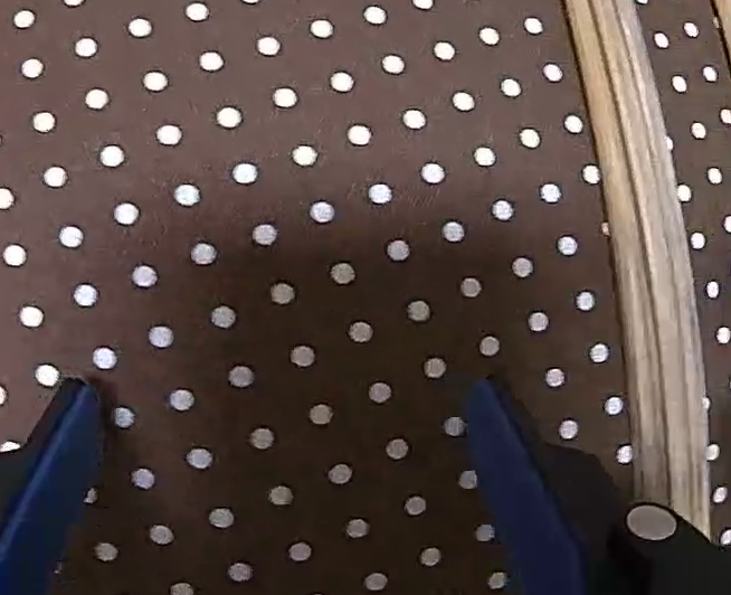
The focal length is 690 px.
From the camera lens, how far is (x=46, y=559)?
3.11 inches

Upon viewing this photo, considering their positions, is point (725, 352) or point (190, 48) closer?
point (190, 48)

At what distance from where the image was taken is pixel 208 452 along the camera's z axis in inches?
4.46

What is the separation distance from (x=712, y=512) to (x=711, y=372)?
1.26 inches

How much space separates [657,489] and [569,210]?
0.06m

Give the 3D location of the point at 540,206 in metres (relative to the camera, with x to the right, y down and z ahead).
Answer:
(0.034, -0.017, 0.128)

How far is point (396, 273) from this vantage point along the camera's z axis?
12.1 centimetres

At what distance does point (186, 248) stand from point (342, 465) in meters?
0.05

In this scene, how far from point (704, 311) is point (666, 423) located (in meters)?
0.03

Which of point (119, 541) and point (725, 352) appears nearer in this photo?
point (119, 541)

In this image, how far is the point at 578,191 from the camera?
130mm

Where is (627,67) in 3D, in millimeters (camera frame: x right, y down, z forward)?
(56, -46, 132)

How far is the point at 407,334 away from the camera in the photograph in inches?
4.76

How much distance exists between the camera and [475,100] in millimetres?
126

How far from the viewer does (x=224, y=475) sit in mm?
113

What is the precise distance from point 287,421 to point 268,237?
32 millimetres

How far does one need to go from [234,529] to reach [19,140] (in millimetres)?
77

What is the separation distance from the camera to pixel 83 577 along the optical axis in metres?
0.11

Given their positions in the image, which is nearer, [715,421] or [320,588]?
[320,588]

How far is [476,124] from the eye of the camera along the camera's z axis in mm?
126

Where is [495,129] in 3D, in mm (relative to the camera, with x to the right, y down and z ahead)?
(25, -31, 127)
